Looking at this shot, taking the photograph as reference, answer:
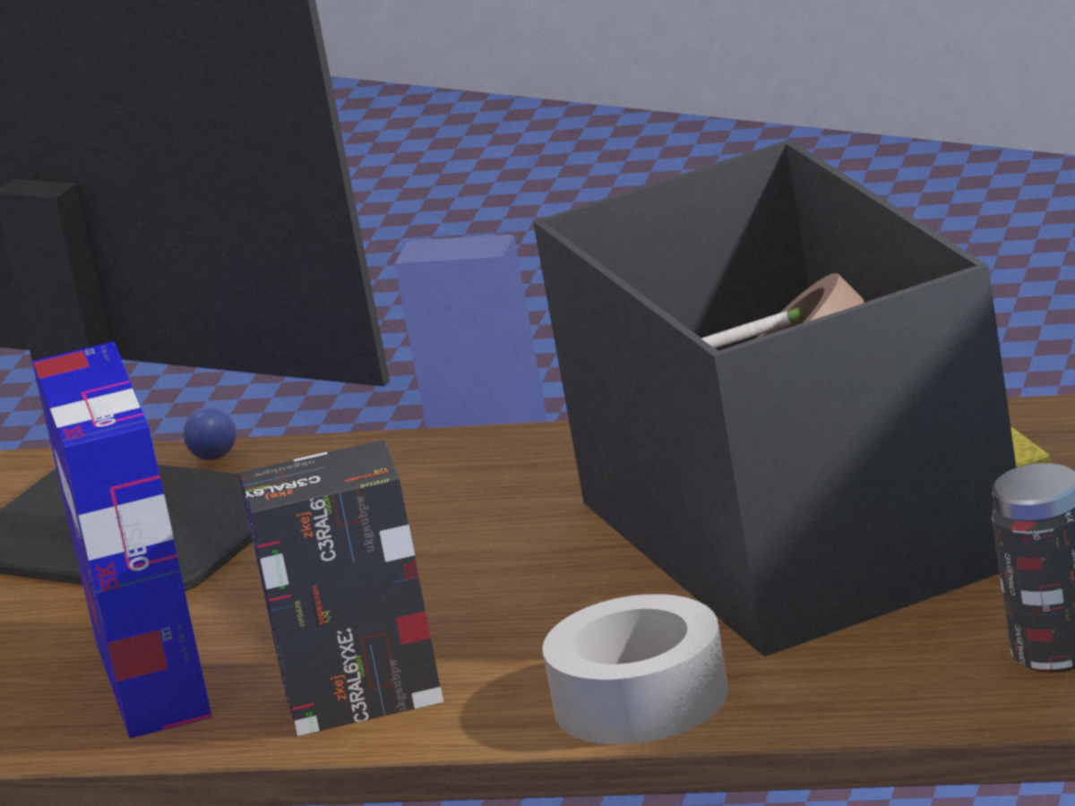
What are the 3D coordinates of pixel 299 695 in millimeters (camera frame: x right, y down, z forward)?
(-157, 193, 3277)

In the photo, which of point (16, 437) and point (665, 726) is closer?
point (665, 726)

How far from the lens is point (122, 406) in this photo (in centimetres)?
328.0

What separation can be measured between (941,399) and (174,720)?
0.555 meters

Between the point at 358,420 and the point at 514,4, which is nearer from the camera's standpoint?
the point at 358,420

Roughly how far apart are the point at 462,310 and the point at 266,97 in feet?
6.849

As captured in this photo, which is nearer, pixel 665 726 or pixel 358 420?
pixel 665 726

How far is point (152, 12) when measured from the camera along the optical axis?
11.118 ft

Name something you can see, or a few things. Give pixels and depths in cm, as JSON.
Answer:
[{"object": "box", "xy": [123, 539], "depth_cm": 327.0}, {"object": "jar", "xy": [1037, 563], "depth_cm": 315.7}]

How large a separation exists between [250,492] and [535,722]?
0.785 feet

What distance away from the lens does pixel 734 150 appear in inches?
255.90

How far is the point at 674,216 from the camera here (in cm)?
348.8

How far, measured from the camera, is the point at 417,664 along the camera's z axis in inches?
129.29

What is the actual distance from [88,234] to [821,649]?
0.623 meters

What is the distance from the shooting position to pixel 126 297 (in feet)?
11.546

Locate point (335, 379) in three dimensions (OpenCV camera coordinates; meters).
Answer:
(-0.140, -0.016, 3.449)

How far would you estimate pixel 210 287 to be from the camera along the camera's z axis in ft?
11.392

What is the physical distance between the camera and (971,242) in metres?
6.098
